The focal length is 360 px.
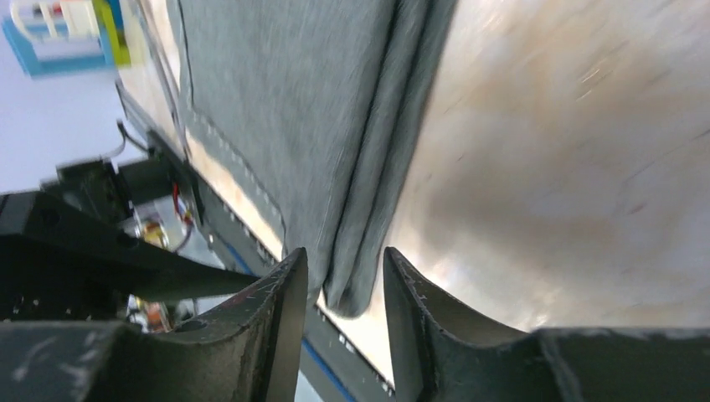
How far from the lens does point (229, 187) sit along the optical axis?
0.357 m

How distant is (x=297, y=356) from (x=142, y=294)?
12.2 centimetres

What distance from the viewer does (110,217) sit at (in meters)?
0.448

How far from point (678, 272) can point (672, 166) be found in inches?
1.07

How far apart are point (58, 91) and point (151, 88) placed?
12.00 inches

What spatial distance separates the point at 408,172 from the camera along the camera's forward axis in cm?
15.1

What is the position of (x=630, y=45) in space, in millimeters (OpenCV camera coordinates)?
(62, -35, 80)

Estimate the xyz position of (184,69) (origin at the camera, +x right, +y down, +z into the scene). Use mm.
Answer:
(-156, -122, 329)

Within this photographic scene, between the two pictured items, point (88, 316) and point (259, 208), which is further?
point (259, 208)

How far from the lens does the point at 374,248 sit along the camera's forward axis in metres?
0.184

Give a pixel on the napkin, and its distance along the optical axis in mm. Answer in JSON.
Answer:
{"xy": [275, 126], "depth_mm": 225}

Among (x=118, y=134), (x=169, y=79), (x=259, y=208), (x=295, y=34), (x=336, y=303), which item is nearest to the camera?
(x=295, y=34)

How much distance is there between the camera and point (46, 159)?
2.177ft

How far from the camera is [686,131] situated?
0.256 ft

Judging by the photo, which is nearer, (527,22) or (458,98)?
(527,22)

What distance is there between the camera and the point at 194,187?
450 millimetres

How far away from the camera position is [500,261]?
13.0 centimetres

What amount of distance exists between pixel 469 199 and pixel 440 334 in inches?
3.01
